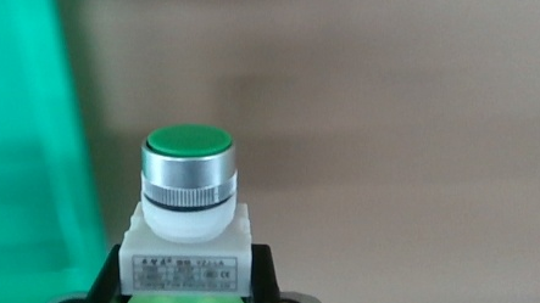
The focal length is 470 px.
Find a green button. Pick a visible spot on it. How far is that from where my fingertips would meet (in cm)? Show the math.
Where the fingertips would meet: pixel (189, 271), depth ≈ 16.4 cm
Green button: pixel (187, 141), depth ≈ 14.1 cm
Forward = object depth - fingertip depth = 14.1 - 16.4 = -2.3 cm
Right of the fingertips ≈ 0.1 cm
Down from the fingertips ≈ -4.8 cm
Distance = √(forward² + right² + down²) = √((-2.3)² + 0.1² + (-4.8)²) = 5.3 cm
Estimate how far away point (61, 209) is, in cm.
24.3
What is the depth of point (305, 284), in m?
0.273
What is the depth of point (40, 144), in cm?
22.8
